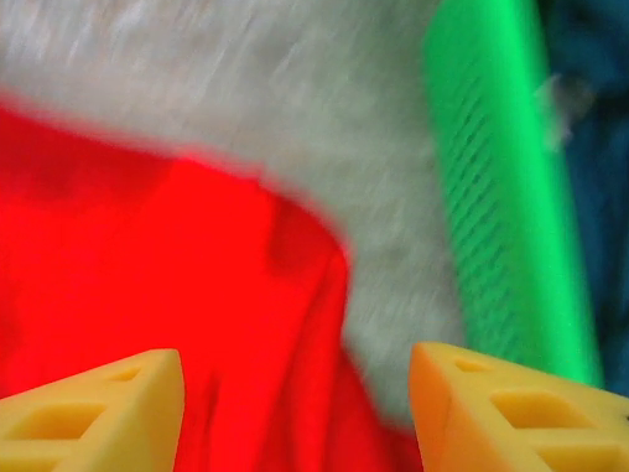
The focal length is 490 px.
Prompt: If the gripper is at the image centre, which way, right or left, must it move in the image to get away from the navy garment at pixel (623, 148)?
Response: Left.

Prompt: Does a leftward nudge carry the t-shirt at pixel (115, 271) away from the centre or toward the centre of the image?
Response: Away from the centre.

Prompt: Swinging the camera to the left, is the t-shirt at pixel (115, 271) lost from view earlier or later than the middle of the current shot?
Response: Later.

